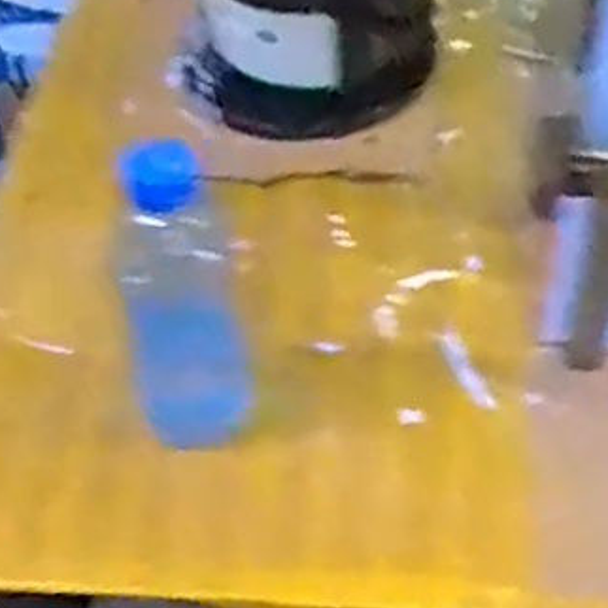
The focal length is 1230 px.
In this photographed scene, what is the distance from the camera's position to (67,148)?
4.675 feet

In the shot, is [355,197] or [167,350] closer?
[167,350]

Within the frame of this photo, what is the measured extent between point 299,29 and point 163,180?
0.35 m

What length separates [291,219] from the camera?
0.95 metres

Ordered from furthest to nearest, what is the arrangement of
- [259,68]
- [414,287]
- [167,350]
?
1. [259,68]
2. [414,287]
3. [167,350]

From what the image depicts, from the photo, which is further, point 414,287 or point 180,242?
point 414,287

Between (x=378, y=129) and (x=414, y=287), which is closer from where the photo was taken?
(x=414, y=287)

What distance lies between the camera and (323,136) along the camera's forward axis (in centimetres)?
106.4

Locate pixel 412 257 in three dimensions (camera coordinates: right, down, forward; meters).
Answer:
(0.078, -0.033, 0.889)

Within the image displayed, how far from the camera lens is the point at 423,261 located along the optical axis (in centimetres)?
88.8

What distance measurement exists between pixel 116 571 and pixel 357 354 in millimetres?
228

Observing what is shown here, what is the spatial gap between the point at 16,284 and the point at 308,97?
0.987 ft

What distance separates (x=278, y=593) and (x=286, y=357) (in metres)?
0.19

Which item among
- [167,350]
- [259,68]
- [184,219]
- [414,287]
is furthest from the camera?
[259,68]

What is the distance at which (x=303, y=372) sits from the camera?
33.54 inches

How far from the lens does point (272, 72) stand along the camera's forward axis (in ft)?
3.40

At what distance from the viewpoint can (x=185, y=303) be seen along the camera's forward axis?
77.5 cm

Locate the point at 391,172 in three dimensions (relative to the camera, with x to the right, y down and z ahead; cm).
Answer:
(7.0, -10.5, 99.5)

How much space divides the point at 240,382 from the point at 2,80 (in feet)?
3.59

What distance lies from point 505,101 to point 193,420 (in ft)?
1.27

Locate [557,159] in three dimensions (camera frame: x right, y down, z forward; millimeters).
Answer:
(142, -81, 699)

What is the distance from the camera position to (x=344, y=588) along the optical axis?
730mm

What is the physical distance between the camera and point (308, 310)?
90.0 centimetres
